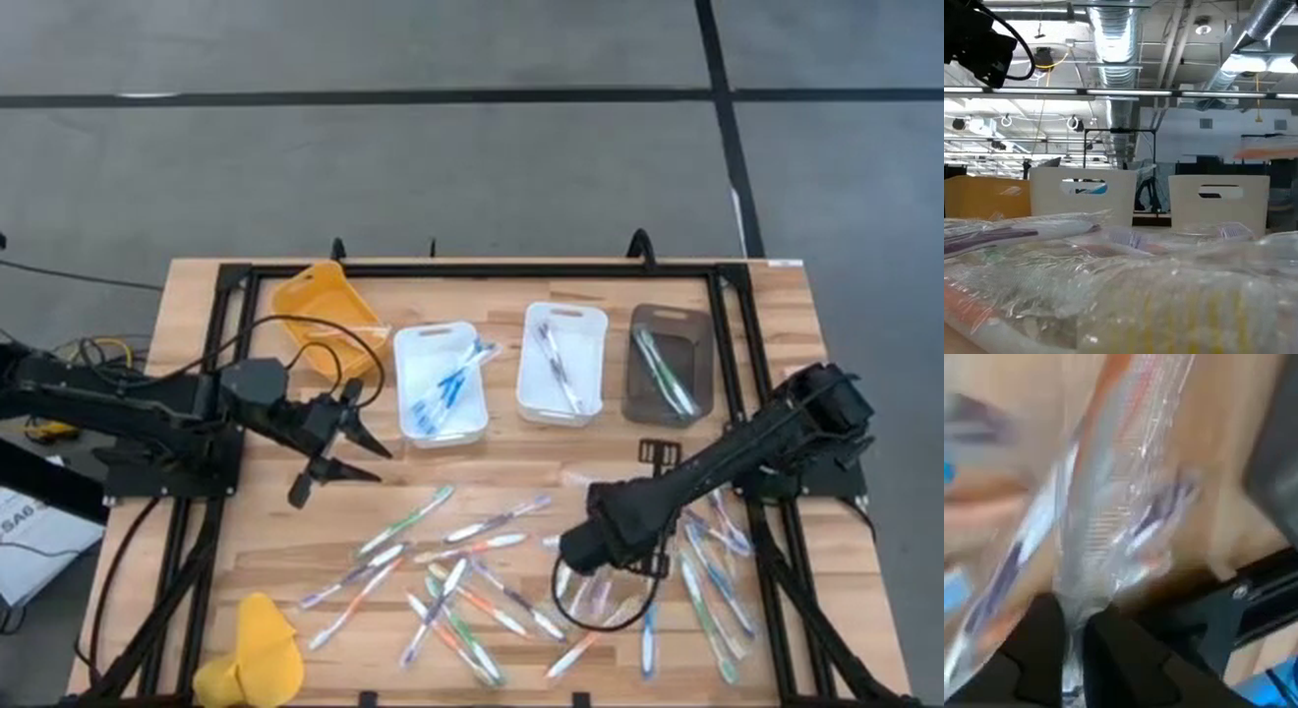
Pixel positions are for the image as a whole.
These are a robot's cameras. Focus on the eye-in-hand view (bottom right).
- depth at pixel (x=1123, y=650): 3 in
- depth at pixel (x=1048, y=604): 4 in
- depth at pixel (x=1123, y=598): 11 in
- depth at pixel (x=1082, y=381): 7 in
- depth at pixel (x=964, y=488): 7 in
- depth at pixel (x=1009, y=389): 7 in
